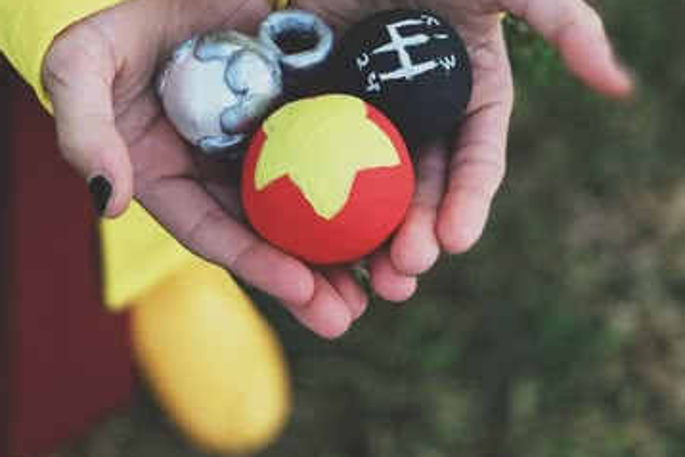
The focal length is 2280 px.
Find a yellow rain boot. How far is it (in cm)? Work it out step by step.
Location: (211, 362)
Endpoints: (167, 278), (261, 448)
Apparent span = sqrt((261 - 167)**2 + (448 - 278)**2) = 194 px
Actual span ~ 11.5 cm
Distance = focal length * actual span / apparent span = 2280 * 11.5 / 194 = 135.2 cm
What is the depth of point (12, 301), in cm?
113.8
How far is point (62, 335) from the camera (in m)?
1.194
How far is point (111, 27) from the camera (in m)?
0.901
